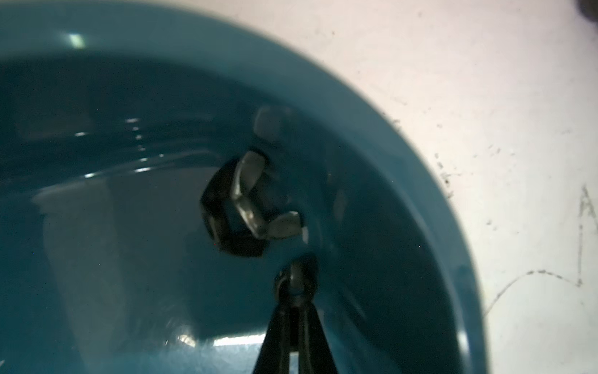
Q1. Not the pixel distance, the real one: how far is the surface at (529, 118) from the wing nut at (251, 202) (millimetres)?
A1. about 127 mm

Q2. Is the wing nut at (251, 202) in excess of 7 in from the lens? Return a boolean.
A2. false

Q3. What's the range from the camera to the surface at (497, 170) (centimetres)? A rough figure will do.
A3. about 11 cm

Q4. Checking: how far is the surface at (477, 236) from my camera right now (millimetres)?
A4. about 115 mm

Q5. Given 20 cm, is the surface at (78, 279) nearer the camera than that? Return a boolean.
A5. true

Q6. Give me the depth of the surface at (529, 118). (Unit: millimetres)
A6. about 111 mm

